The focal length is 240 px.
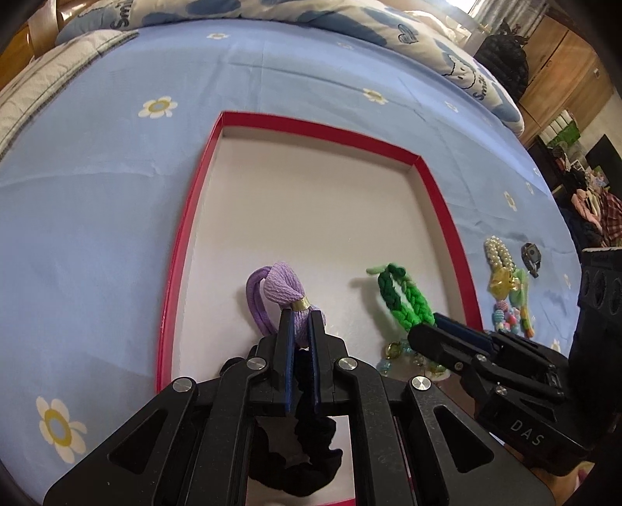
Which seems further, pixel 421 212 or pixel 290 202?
pixel 421 212

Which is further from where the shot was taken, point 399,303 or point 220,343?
point 399,303

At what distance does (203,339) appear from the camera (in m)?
0.12

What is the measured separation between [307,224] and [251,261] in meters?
0.05

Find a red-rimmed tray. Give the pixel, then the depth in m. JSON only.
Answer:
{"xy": [186, 217], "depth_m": 0.128}

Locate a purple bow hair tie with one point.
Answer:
[281,292]

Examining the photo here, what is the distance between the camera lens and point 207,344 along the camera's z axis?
12.0 centimetres

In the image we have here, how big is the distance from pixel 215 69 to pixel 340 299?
33.9cm

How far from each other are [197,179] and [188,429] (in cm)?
13.9

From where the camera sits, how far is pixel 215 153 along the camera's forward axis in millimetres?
179

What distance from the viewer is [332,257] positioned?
166mm

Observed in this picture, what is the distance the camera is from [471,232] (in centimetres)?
23.4

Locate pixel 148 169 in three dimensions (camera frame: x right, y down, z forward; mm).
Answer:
(-124, -71, 159)

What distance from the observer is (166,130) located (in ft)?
0.59

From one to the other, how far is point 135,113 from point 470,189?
444 mm

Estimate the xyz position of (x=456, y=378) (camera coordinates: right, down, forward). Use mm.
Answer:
(124, 97, 143)

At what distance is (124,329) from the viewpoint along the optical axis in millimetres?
108

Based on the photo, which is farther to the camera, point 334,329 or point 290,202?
point 290,202

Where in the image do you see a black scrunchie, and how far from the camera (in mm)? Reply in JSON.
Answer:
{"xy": [311, 455], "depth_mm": 95}

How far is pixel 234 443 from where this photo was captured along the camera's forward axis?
0.145 feet
